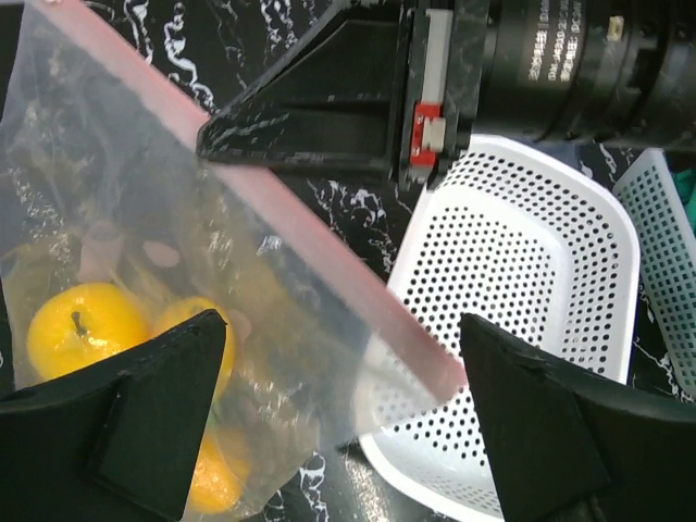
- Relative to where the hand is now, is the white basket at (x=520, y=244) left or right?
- right
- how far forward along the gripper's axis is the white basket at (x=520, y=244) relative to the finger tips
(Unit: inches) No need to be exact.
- about 11 in
